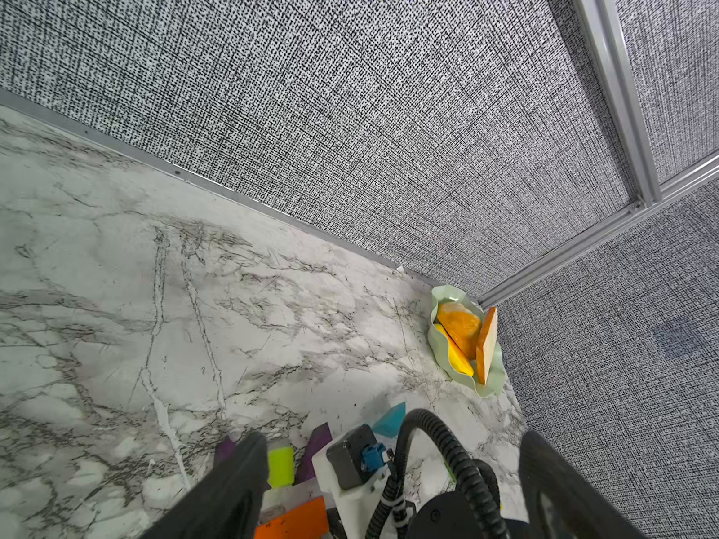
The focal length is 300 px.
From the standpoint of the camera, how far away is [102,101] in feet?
1.216

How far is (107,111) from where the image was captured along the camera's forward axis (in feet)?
1.240

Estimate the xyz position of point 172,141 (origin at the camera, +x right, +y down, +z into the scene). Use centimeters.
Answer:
(-23.8, -15.4, 41.5)

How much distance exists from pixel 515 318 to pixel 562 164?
0.406 metres

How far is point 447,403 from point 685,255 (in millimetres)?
573

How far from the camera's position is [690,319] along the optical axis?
0.530m

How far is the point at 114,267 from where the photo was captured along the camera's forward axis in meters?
0.308

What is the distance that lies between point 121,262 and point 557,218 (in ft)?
2.527

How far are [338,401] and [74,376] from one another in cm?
24.7

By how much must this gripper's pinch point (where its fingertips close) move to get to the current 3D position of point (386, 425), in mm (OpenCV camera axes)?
(28, 139, 294)

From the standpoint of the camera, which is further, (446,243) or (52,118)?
(446,243)

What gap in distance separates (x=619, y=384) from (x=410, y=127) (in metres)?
0.651

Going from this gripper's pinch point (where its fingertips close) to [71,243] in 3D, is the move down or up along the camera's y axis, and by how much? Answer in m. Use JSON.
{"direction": "up", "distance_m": 0.074}

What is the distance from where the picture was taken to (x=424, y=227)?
0.619 metres

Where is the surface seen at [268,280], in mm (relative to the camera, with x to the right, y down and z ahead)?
(-118, 15, 414)

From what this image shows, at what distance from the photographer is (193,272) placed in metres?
0.353

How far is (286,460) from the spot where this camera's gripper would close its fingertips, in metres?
0.251

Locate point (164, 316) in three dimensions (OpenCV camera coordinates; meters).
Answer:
(-0.188, 0.043, 0.313)

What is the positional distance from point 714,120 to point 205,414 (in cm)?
90.1

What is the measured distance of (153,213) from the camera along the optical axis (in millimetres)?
360

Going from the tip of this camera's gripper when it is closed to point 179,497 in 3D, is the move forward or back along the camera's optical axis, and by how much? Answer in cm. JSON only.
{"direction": "back", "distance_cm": 2.4}

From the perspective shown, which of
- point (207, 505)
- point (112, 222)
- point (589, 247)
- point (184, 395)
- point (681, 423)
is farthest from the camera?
point (589, 247)

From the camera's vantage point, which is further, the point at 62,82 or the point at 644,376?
the point at 644,376

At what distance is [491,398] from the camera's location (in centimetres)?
61.9

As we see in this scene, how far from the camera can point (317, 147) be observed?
1.495ft

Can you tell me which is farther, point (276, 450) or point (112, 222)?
point (112, 222)

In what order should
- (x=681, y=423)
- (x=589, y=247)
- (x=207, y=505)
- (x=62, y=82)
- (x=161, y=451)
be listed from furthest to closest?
(x=589, y=247) > (x=681, y=423) > (x=62, y=82) > (x=161, y=451) > (x=207, y=505)
